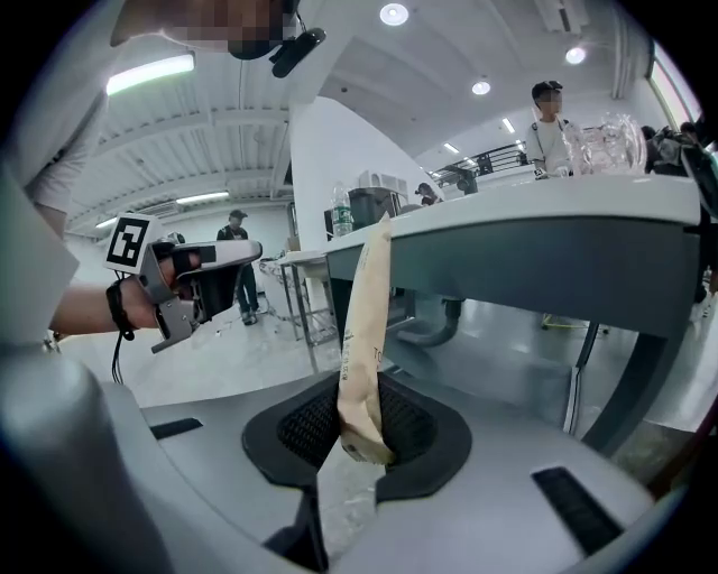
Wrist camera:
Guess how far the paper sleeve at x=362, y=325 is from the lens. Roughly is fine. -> I'd estimate 0.10 m.
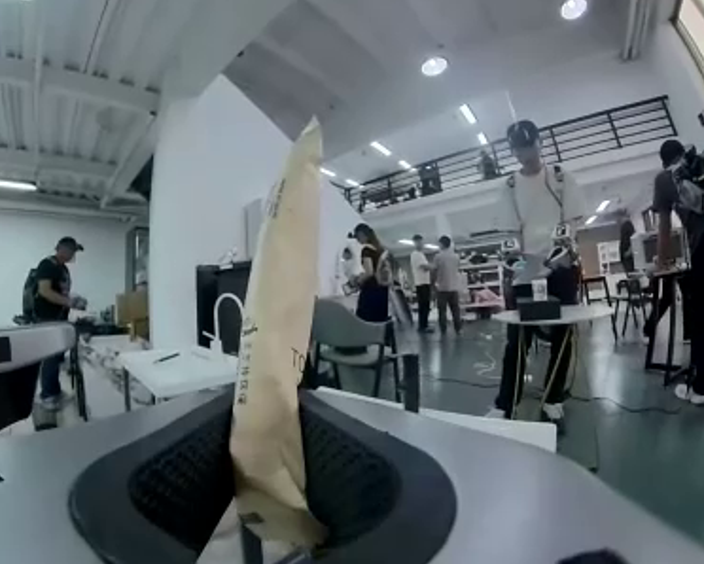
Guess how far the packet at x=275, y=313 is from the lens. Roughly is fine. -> I'd estimate 0.10 m.
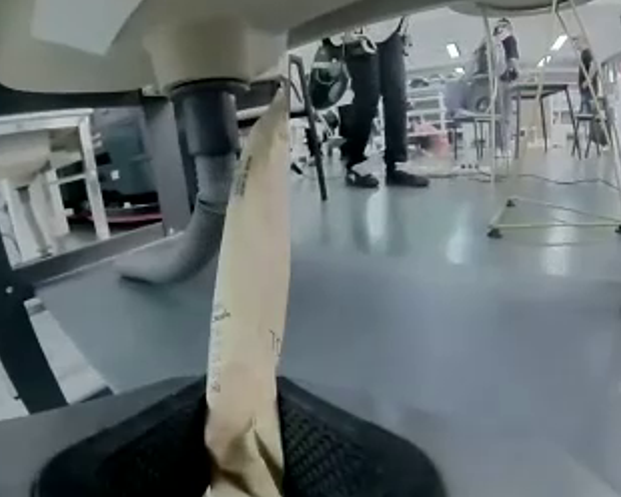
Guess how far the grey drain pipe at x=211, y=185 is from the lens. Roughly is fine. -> I'd estimate 0.21 m.
